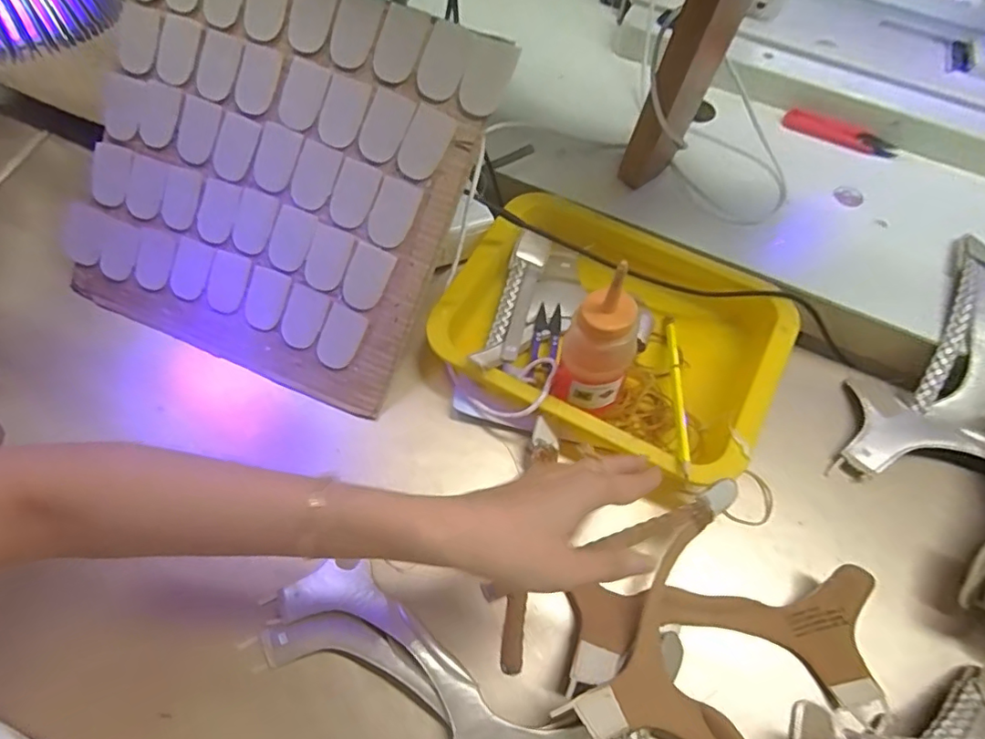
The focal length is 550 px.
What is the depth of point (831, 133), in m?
0.528
